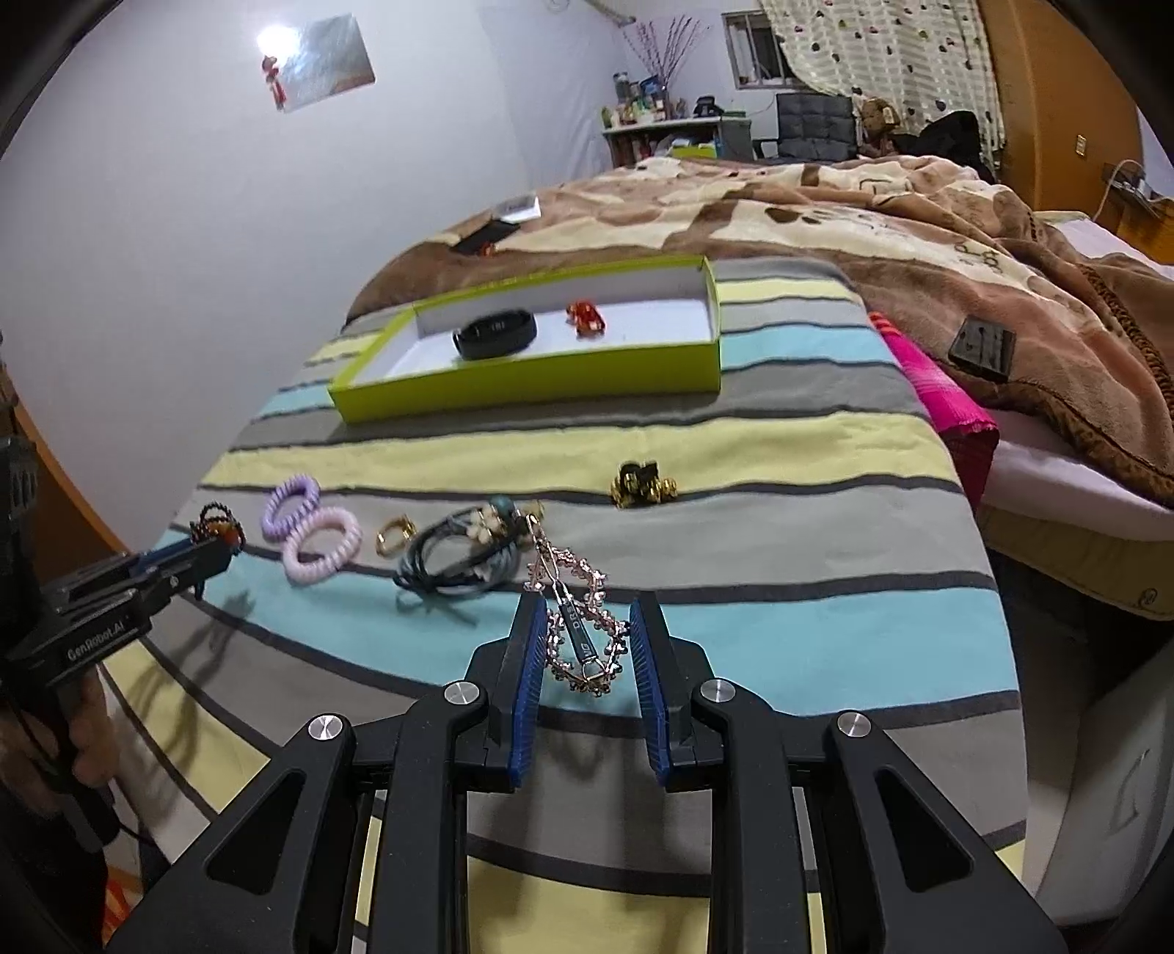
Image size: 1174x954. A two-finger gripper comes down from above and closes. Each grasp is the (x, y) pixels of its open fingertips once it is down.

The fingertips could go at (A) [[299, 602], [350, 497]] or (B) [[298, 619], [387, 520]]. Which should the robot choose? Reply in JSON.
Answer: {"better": "A", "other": "slips"}

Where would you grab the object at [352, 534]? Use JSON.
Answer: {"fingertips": [[280, 591], [365, 503]]}

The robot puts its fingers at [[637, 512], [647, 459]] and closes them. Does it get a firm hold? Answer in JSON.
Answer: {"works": true}

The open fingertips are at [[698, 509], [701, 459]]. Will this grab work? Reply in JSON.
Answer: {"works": false, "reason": "misses"}

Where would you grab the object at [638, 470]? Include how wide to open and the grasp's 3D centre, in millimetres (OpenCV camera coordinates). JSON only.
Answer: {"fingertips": [[623, 444], [657, 531]], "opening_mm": 58, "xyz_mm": [24, -4, 199]}

